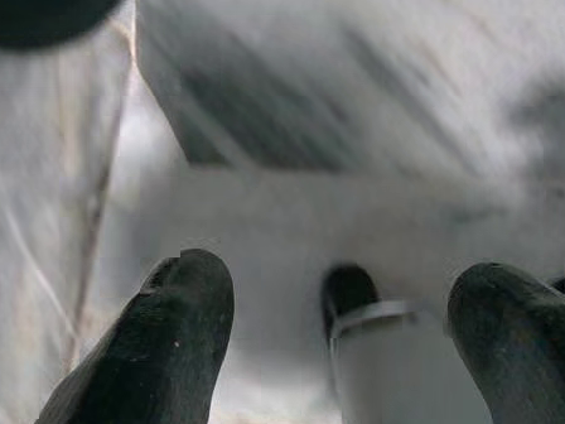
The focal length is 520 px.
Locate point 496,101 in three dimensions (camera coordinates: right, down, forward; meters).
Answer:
(0.268, -0.138, 0.637)

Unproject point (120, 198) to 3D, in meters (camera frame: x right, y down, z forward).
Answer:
(-0.201, -0.016, 0.651)

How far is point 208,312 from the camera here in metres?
0.08

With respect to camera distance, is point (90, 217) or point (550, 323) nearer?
point (550, 323)

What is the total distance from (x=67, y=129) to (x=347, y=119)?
1.144ft

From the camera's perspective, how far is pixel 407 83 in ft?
2.10

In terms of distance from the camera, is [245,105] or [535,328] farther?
[245,105]

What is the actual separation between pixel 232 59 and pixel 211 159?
0.13 metres

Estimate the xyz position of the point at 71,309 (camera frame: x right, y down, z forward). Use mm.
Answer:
(-264, 123, 651)

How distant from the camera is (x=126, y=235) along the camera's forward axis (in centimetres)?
65.1

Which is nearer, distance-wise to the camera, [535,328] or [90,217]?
[535,328]

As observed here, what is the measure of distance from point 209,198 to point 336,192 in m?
0.16

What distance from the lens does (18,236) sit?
0.66m

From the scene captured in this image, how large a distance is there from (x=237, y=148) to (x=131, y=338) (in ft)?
1.92

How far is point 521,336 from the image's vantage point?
0.242 ft

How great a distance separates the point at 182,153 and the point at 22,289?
26.5cm

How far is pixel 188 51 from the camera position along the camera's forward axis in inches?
25.71

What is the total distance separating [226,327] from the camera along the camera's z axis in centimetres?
9.8

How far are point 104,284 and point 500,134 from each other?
0.53 meters

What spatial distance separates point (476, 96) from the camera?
2.095ft

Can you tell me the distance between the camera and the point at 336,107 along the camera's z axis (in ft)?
2.11
